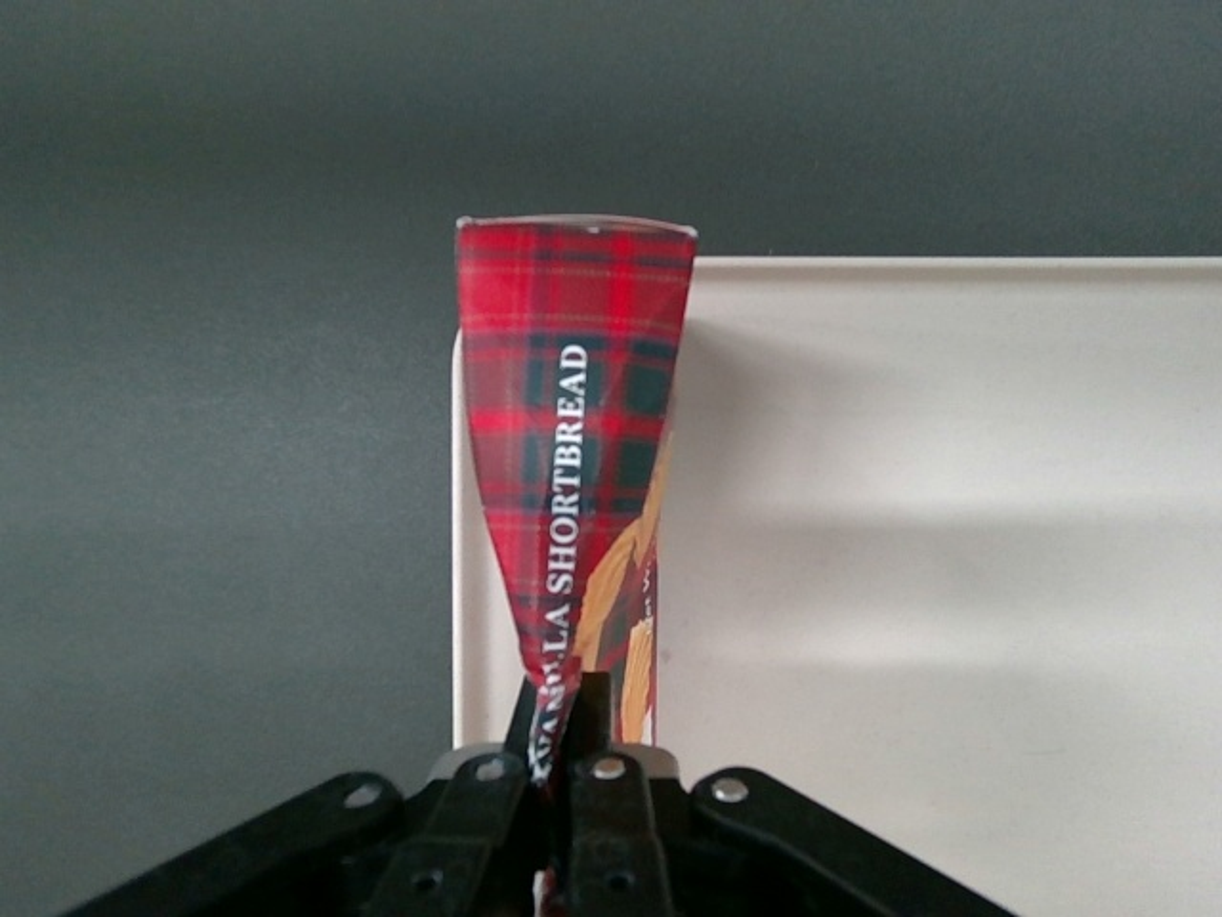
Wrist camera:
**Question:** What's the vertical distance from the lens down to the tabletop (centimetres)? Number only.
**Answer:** 24.7

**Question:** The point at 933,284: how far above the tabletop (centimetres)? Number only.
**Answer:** 0.0

